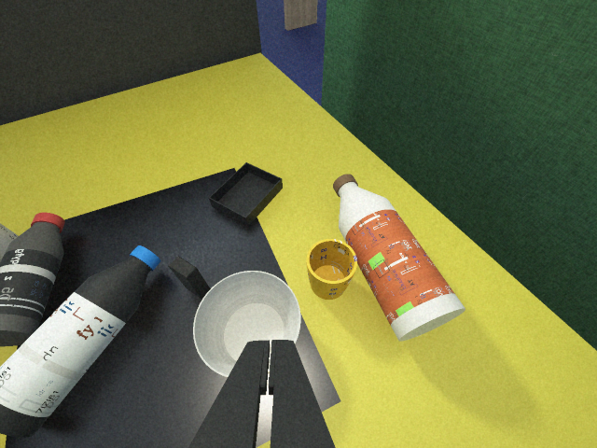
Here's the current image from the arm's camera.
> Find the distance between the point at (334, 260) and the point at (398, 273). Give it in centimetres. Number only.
8.1
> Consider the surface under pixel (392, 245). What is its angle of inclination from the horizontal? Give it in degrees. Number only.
13
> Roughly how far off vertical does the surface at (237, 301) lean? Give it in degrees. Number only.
31
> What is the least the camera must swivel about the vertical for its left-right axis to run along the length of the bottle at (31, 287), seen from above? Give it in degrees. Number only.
80
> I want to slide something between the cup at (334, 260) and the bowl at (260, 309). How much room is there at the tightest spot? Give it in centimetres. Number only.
2.4
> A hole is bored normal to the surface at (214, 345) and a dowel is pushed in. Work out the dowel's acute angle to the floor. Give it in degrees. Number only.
27
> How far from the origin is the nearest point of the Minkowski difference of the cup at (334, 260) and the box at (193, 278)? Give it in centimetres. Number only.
10.9
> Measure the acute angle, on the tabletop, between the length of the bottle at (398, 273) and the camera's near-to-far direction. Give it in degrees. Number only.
18
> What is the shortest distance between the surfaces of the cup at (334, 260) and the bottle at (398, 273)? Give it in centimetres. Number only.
0.8
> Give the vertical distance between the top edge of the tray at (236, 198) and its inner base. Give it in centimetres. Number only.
1.8
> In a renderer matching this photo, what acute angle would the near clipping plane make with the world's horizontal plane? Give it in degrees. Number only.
36
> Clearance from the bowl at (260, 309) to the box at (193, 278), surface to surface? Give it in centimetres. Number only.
2.3
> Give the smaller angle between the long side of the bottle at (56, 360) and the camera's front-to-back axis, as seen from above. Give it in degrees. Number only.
27
